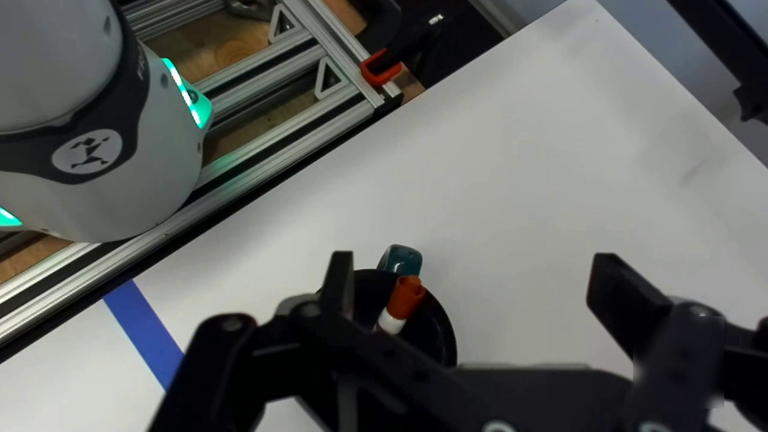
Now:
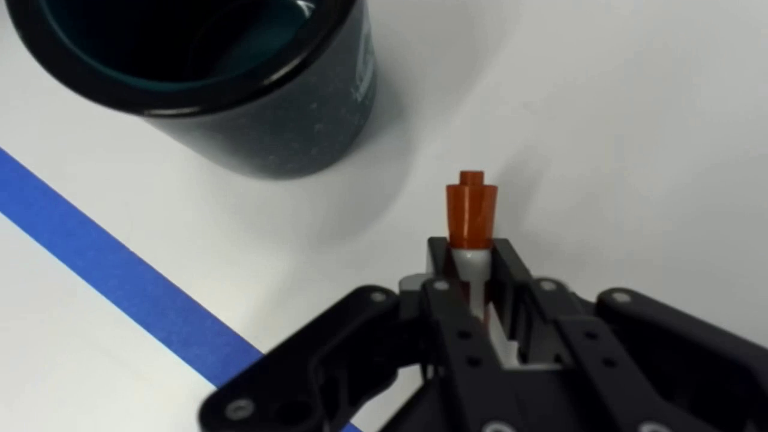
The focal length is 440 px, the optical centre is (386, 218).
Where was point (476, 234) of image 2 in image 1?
moved
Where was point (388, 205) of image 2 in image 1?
out of view
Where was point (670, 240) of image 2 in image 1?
out of view
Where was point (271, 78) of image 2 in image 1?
moved
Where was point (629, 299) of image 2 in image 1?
on the gripper
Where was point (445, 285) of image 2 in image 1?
on the gripper
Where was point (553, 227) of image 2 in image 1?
out of view
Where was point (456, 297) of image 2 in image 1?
on the gripper
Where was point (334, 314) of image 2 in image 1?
on the gripper
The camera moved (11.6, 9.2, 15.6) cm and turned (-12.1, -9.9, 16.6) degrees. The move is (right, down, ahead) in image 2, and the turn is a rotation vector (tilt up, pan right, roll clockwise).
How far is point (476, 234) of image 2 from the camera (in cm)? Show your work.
In image 1: it moved, so can't triangulate
Depth ≈ 15.7 cm
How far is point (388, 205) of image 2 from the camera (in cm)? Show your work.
In image 1: out of view, so can't triangulate
Depth ≈ 20.3 cm
